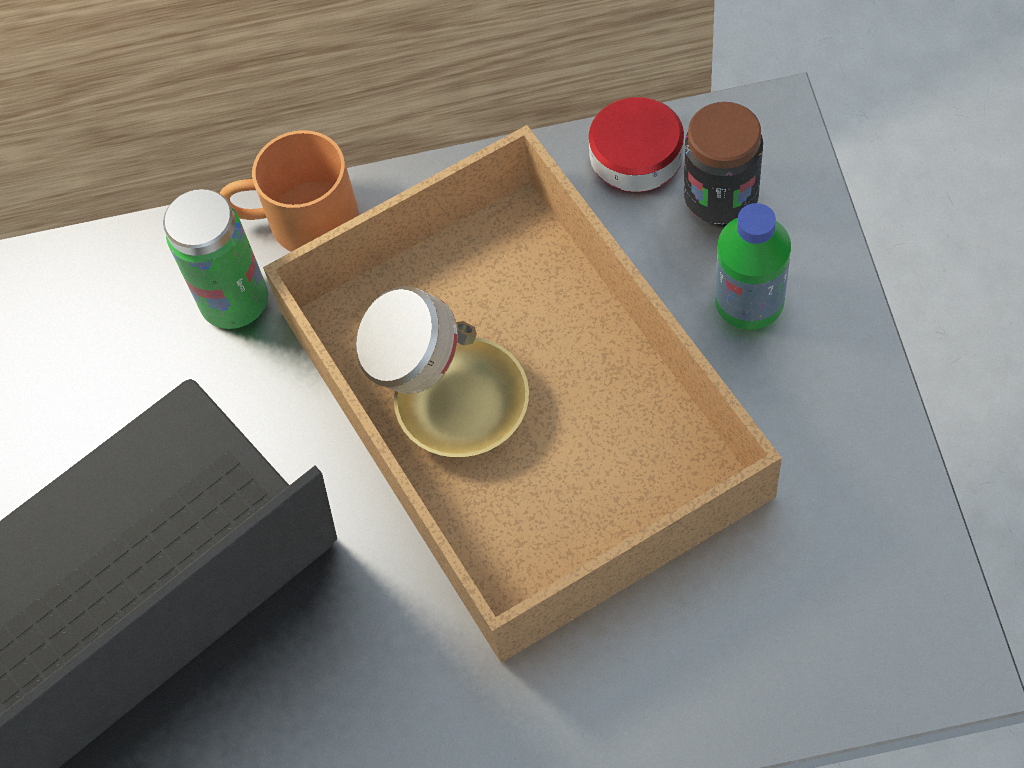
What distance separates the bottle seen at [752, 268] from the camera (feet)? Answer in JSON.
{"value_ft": 4.4}
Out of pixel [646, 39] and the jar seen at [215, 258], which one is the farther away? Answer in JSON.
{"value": "pixel [646, 39]"}
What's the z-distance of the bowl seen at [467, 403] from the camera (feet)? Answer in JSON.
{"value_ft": 4.6}
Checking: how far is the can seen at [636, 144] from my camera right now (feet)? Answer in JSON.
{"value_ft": 4.9}
